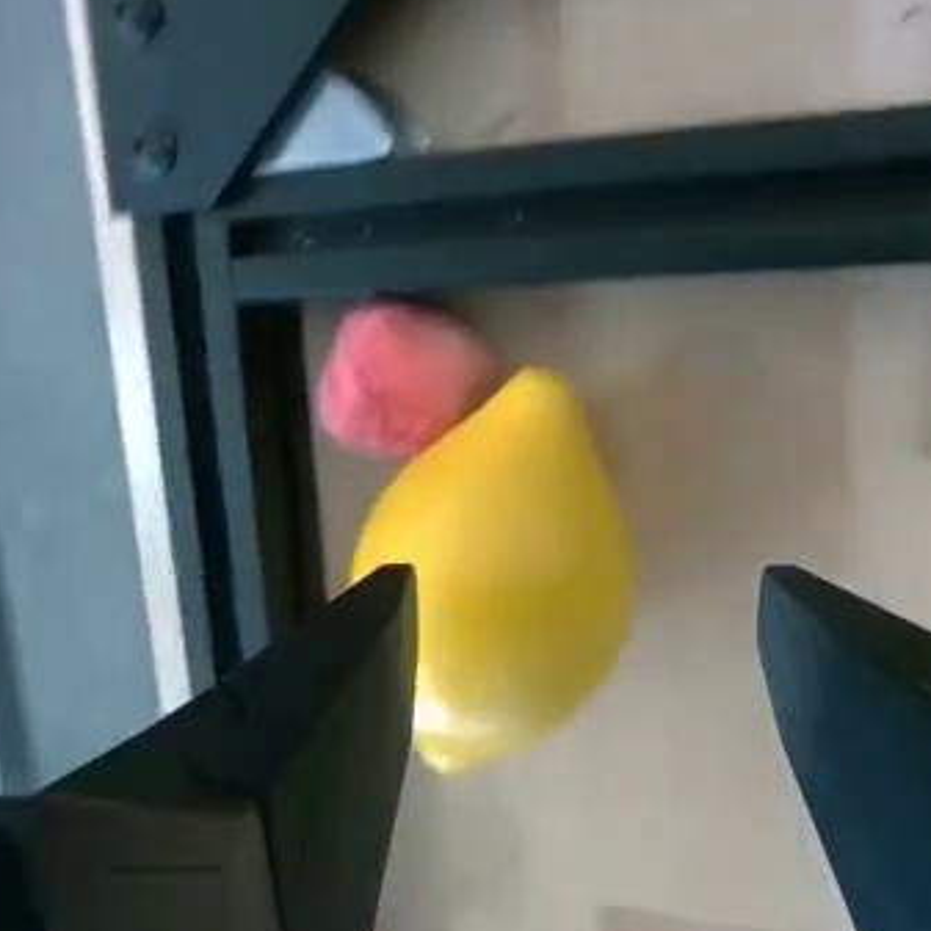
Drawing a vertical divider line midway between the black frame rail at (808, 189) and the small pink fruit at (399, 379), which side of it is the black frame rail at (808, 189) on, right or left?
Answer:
right
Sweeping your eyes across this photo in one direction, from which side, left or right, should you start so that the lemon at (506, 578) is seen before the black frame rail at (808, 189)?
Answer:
left
